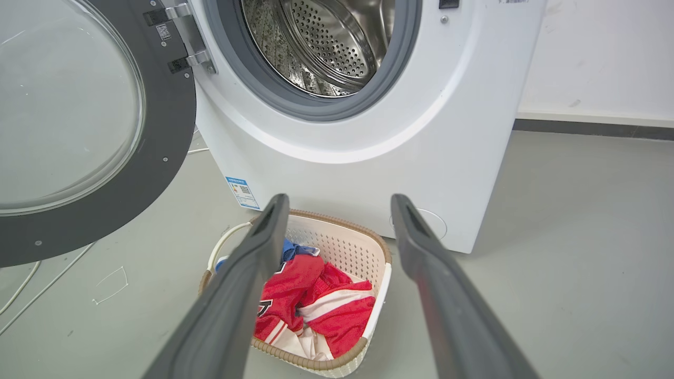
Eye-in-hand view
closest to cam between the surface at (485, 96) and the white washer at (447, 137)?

The surface at (485, 96).

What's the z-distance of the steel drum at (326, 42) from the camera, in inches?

Approximately 29.6 in.

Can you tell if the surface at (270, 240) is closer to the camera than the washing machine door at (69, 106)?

Yes.

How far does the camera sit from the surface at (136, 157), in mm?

Approximately 438 mm.

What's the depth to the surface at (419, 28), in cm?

Approximately 33.0 cm.

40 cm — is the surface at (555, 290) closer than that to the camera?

No.

